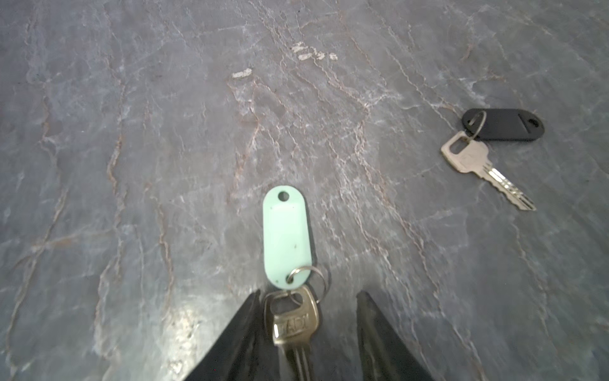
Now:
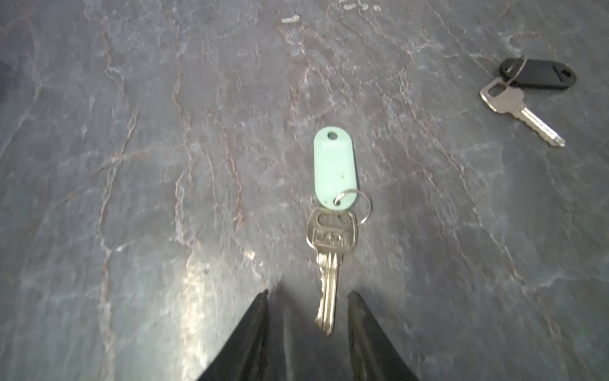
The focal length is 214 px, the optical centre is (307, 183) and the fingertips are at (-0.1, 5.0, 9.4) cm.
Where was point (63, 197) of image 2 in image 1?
out of view
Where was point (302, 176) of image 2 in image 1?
[242, 260]
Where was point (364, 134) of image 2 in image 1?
[314, 204]
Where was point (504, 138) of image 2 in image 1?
[468, 202]
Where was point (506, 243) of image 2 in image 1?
[472, 338]
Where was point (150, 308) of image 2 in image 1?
out of view
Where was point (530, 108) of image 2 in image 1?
[496, 164]
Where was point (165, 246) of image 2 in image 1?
[79, 360]
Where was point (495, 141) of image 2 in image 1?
[458, 206]
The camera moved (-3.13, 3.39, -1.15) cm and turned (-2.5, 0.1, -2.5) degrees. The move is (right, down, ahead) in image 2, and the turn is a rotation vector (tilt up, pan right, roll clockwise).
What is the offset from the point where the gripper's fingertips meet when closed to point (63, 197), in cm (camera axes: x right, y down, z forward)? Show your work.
In image 1: out of view, so can't triangulate
Depth by eye ≈ 11.7 cm
Right of the camera = (x − centre x) × depth ÷ focal length = (63 − 307) × 11.7 ÷ 214 = -13.3 cm
Down from the camera = (y − centre y) × depth ÷ focal length = (197 − 183) × 11.7 ÷ 214 = 0.8 cm
Offset = (right, down, depth) − fingertips = (-13.3, 0.8, 11.7) − (-0.1, 5.0, 9.4) = (-13.2, -4.2, 2.3) cm
If I closed now, would that point be between the fingertips? no
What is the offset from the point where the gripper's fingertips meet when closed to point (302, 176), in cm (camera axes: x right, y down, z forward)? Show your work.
In image 1: (242, 260)
Lens distortion: small
Without the rotation = (242, 260) rotated by (2.5, -0.1, 2.5) degrees = (239, 247)
Parallax in y = 247 − 176 = 71 px
Pixels from centre = 247 − 183 = 64 px
Depth = (focal length × move down − pixels from centre × move ahead) ÷ parallax = (214 × 3.39 − 64 × (-1.15)) ÷ 71 = (725.46 − (-73.6)) ÷ 71 = 799.06 ÷ 71 = 11.3 cm
Right of the camera = (x − centre x) × depth ÷ focal length = (302 − 307) × 11.3 ÷ 214 = -0.3 cm
Down from the camera = (y − centre y) × depth ÷ focal length = (176 − 183) × 11.3 ÷ 214 = -0.4 cm
Offset = (right, down, depth) − fingertips = (-0.3, -0.4, 11.3) − (-0.1, 5.0, 9.4) = (-0.2, -5.4, 1.9) cm
If I closed now, would that point be between the fingertips? no
